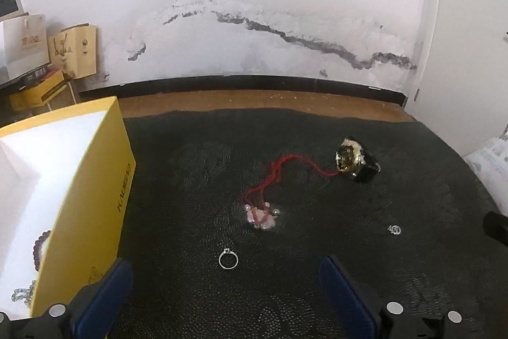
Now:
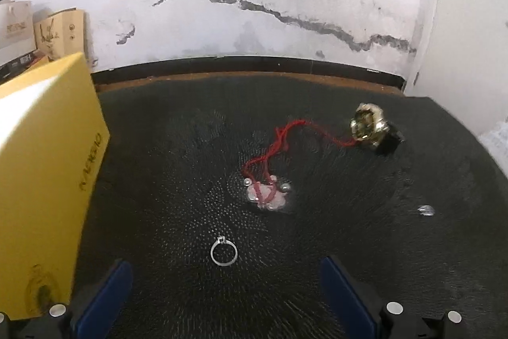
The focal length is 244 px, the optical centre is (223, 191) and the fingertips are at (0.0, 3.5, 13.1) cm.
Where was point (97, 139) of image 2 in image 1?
[128, 168]
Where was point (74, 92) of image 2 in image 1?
[111, 133]
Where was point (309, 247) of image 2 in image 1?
[292, 258]
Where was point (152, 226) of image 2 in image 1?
[172, 240]
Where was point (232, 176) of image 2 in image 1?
[235, 203]
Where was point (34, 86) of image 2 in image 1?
[70, 119]
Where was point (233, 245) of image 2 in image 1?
[235, 254]
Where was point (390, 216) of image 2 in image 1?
[362, 236]
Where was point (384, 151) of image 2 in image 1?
[362, 180]
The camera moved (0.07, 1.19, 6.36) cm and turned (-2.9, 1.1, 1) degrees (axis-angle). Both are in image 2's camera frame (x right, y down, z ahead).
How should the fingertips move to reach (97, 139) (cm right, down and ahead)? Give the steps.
Match in image 1: (128, 168)
Lens distortion: too large to triangulate
Depth ≈ 22.1 cm
Right of the camera ≈ -12.8 cm
Down from the camera ≈ -5.3 cm
Offset = (right, down, depth) − fingertips = (-12.8, -5.3, 22.1) − (0.0, 3.5, 13.1) = (-12.8, -8.8, 9.0) cm
Would the fingertips close on that exact spot? no
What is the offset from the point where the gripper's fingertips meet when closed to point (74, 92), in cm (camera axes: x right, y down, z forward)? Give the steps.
Match in image 1: (111, 133)
Lens distortion: too large to triangulate
Depth ≈ 16.8 cm
Right of the camera ≈ -12.7 cm
Down from the camera ≈ -8.4 cm
Offset = (right, down, depth) − fingertips = (-12.7, -8.4, 16.8) − (0.0, 3.5, 13.1) = (-12.7, -11.9, 3.7) cm
Would the fingertips close on that exact spot? no
